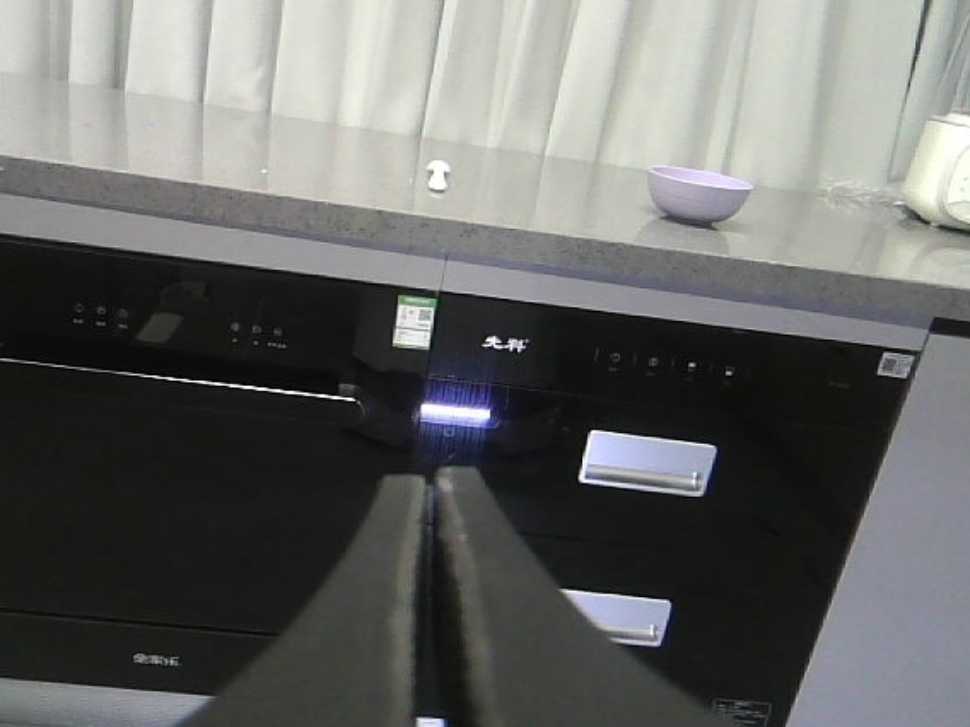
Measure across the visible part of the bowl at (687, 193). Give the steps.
Real size: about 11.2 cm
Edge pixels: (649, 186), (740, 204)
Size in the image = sqrt((740 - 649)^2 + (204 - 186)^2) = 93 px
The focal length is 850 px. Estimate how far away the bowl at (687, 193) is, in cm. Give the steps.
Distance = focal length * real size / size in the image = 850 * 11.2 / 93 = 102.4 cm
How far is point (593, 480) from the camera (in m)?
1.07
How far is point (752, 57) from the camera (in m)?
1.53
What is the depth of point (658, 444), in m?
1.06
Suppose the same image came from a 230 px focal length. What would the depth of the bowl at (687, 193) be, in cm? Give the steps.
Distance = focal length * real size / size in the image = 230 * 11.2 / 93 = 27.7 cm
